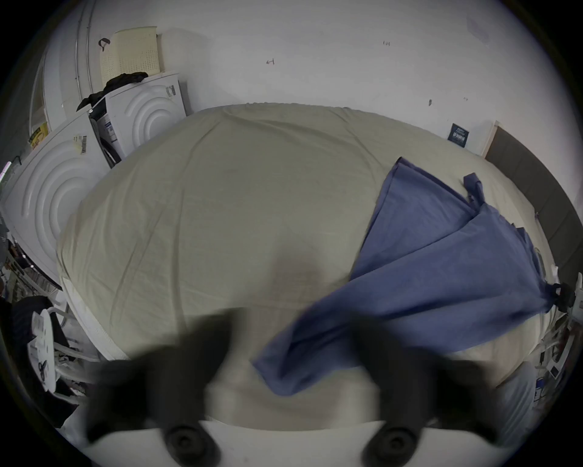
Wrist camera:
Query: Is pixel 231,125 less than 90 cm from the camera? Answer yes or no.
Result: yes
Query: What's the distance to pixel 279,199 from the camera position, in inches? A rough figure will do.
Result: Roughly 10 in from the viewpoint.
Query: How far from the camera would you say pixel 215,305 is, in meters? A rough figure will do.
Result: It's about 0.15 m away.
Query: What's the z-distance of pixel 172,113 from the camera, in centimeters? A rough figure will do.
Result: Estimated at 72 cm.
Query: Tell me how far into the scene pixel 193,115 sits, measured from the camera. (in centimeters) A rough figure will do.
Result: Maybe 69 cm.
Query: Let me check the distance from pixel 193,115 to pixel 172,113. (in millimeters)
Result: The distance is about 237 mm.
